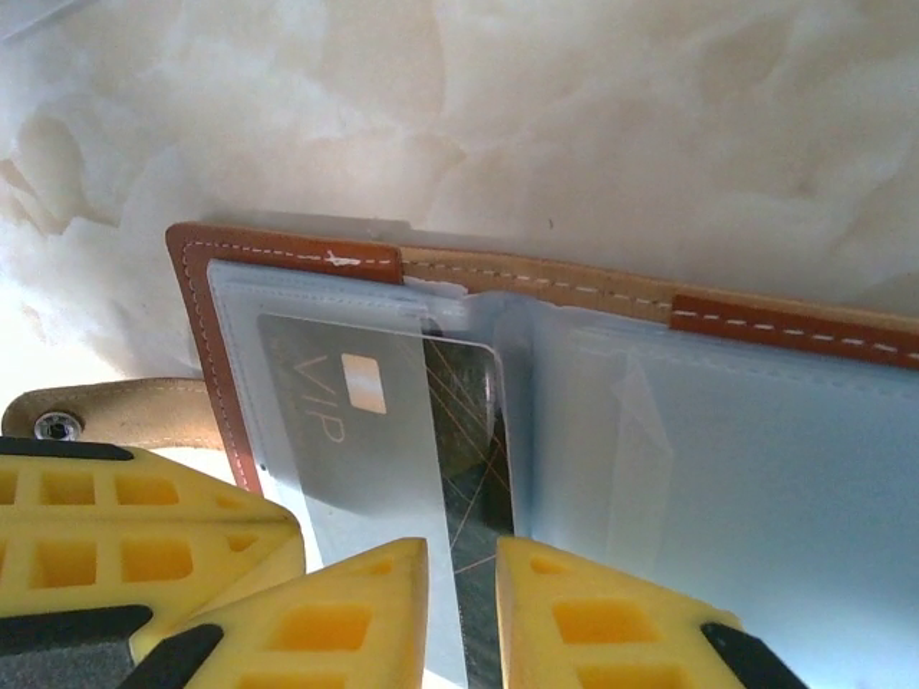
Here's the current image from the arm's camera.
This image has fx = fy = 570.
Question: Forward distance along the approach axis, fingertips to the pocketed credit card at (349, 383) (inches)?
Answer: Approximately 1.0 in

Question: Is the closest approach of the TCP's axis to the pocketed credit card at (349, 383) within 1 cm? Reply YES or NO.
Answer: NO

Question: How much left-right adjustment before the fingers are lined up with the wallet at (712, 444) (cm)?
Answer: Right: 3.6 cm

